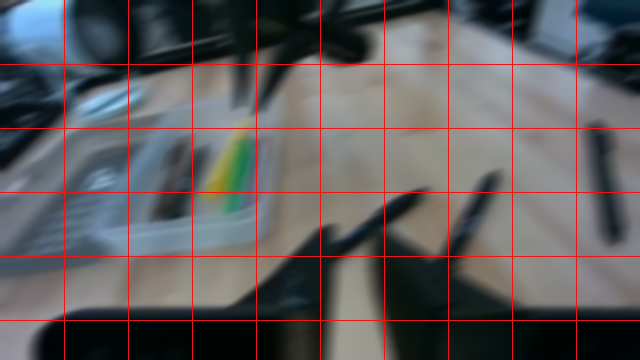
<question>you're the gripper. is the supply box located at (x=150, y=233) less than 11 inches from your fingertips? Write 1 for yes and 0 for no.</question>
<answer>1</answer>
